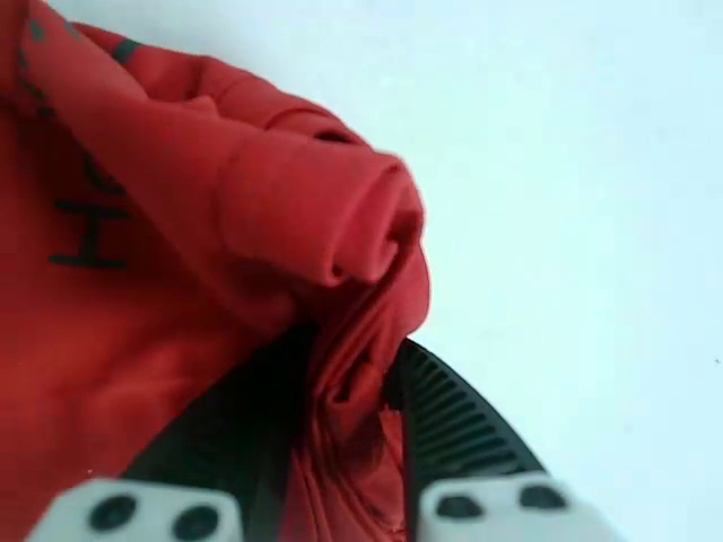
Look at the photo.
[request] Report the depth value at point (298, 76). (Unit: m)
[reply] Its depth is about 0.147 m.
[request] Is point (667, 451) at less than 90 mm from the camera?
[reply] nope
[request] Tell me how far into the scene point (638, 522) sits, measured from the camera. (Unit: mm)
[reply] About 210 mm.
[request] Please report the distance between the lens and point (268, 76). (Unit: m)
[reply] About 0.145 m from the camera.
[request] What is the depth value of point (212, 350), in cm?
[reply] Around 13.7 cm.
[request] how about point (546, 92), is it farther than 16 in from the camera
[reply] nope
